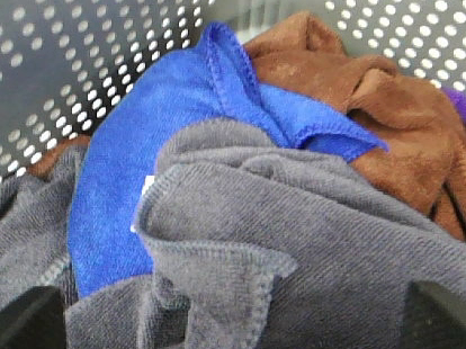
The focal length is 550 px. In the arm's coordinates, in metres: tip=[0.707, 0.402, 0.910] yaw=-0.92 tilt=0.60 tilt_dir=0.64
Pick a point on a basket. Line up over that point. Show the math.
Basket: at (9, 33)
Going straight down, the gripper lands at: (226, 321)
Offset right in the image ≈ -0.078 m
Offset up in the image ≈ 0.099 m
Image right, in the arm's axes = (cos(yaw), sin(yaw)) = (cos(-0.92), sin(-0.92)) = (0.606, -0.796)
Image up, in the arm's axes = (-sin(yaw), cos(yaw)) = (0.796, 0.606)
Move = offset right × image right + offset up × image up = -0.078 × (0.606, -0.796) + 0.099 × (0.796, 0.606) = (0.032, 0.122) m
Target = tip + move = (0.707, 0.402) + (0.032, 0.122) = (0.739, 0.524) m
Length of the move = √(0.032² + 0.122²) = 0.126 m
Lined up before the move (within 0.02 m)? 0.126 ≥ 0.02, so no
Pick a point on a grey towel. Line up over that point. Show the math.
Grey towel: at (324, 303)
Going straight down, the gripper lands at: (226, 321)
Offset right in the image ≈ 0.034 m
Offset up in the image ≈ 0.007 m
Image right, in the arm's axes = (cos(yaw), sin(yaw)) = (cos(-0.92), sin(-0.92)) = (0.606, -0.796)
Image up, in the arm's axes = (-sin(yaw), cos(yaw)) = (0.796, 0.606)
Move = offset right × image right + offset up × image up = 0.034 × (0.606, -0.796) + 0.007 × (0.796, 0.606) = (0.026, -0.023) m
Target = tip + move = (0.707, 0.402) + (0.026, -0.023) = (0.733, 0.379) m
Length of the move = √(0.026² + (-0.023)²) = 0.035 m
Lined up before the move (within 0.02 m)? 0.035 ≥ 0.02, so no
